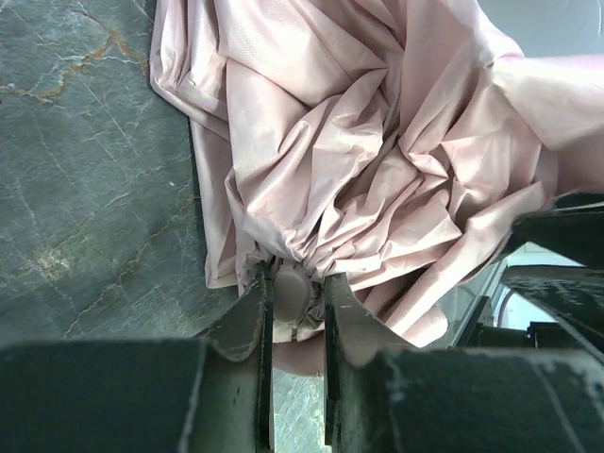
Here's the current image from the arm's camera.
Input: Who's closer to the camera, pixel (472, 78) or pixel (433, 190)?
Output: Pixel (472, 78).
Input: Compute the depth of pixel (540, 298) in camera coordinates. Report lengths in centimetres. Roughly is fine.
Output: 19 cm.
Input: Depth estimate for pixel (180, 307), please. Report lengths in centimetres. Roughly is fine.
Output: 16 cm.
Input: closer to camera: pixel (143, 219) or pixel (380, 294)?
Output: Pixel (143, 219).
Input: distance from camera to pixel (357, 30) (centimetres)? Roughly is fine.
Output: 16 cm.
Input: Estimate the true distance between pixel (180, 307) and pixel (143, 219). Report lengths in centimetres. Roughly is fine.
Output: 4 cm.
